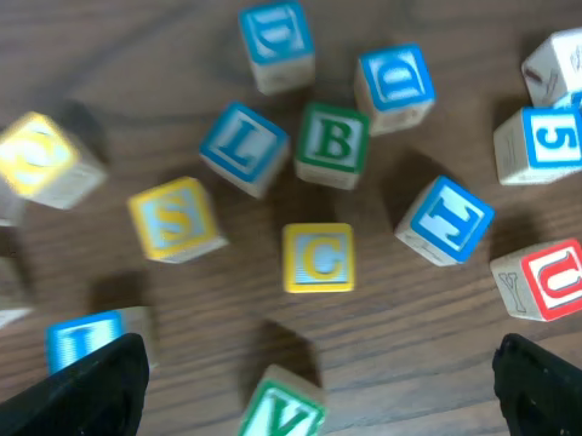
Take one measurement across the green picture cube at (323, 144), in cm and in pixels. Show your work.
Actual span ~ 3.2 cm
Endpoints: (299, 140), (367, 153)
Span in pixels = sqrt((367 - 299)**2 + (153 - 140)**2) = 69 px
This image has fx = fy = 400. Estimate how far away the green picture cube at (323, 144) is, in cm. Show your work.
Depth = focal length * actual span / span in pixels = 400 * 3.2 / 69 = 18.6 cm
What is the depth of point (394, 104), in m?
0.19
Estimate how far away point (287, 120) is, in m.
0.21
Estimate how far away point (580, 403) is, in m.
0.07
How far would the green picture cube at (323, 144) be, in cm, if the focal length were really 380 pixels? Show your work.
Depth = focal length * actual span / span in pixels = 380 * 3.2 / 69 = 17.6 cm
